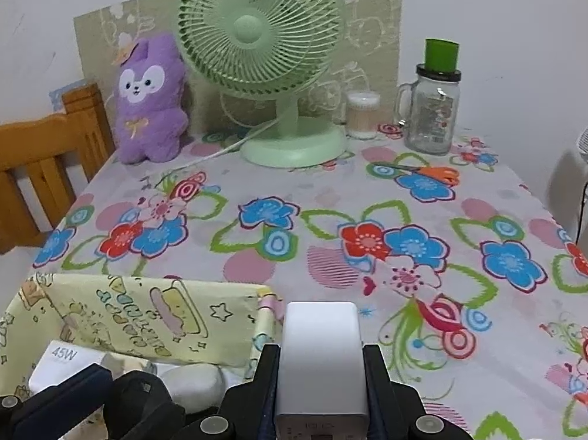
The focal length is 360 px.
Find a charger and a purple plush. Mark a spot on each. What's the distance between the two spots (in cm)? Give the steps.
Charger: at (321, 417), depth ~ 8.9 cm
Purple plush: at (151, 121), depth ~ 49.9 cm
Difference in the image plane ~ 37.9 cm
Depth difference = 49.9 - 8.9 = 41.0 cm
Distance = sqrt(difference in the image plane**2 + depth difference**2) = sqrt(37.9**2 + 41.0**2) = 55.8 cm
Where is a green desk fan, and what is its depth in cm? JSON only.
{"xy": [259, 20], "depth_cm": 33.2}
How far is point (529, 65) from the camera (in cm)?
56.0
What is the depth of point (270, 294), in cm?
20.1
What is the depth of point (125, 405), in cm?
12.3
